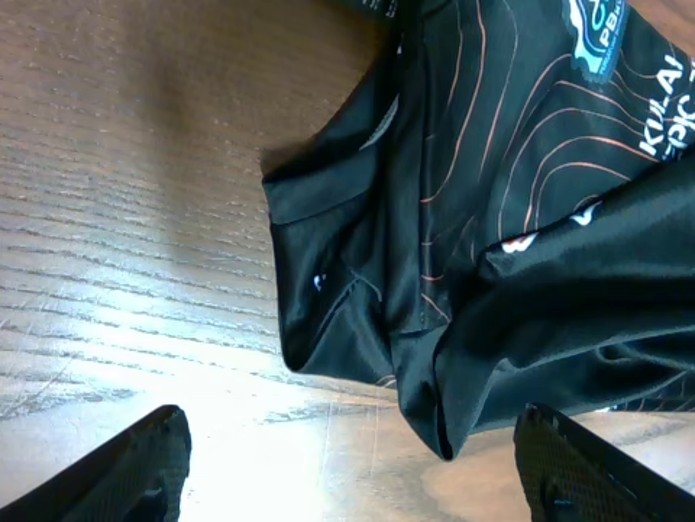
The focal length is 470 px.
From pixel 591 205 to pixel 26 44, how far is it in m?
0.219

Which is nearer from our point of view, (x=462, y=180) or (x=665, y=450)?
(x=462, y=180)

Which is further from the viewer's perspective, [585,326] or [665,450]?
[665,450]

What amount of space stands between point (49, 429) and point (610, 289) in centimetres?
23.8

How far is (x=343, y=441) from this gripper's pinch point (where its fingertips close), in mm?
127

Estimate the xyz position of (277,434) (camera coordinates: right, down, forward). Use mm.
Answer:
(-30, 74, 202)

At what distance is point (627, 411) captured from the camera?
245 millimetres

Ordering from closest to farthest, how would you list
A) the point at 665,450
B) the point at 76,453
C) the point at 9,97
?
the point at 9,97, the point at 76,453, the point at 665,450

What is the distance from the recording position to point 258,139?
0.174m

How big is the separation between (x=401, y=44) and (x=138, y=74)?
0.302 ft

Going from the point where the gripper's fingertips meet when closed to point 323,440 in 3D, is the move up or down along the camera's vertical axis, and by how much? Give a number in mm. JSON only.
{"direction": "down", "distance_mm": 46}

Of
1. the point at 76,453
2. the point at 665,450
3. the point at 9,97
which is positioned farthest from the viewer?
the point at 665,450

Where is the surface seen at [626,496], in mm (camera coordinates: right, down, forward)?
(37, 31, 61)

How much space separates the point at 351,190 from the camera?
175 mm

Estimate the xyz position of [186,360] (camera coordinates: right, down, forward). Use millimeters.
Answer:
(-63, 39, 184)

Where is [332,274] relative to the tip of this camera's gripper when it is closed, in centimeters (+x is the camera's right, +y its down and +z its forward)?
(-0.6, -2.9, 8.1)

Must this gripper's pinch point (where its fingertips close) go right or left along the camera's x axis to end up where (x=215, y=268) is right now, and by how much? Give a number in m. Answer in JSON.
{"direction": "left", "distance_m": 0.051}

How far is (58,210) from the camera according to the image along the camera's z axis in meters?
0.161

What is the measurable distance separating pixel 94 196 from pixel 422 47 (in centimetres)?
12.3

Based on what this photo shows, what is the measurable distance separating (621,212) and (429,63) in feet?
0.372

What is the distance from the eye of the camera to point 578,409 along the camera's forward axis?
212 mm

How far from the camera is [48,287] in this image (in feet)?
0.541

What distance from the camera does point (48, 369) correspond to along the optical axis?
0.171m

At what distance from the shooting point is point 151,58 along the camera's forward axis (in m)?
0.159

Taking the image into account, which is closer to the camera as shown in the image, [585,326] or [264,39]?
[264,39]

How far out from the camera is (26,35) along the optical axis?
0.484 feet

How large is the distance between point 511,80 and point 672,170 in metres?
0.098
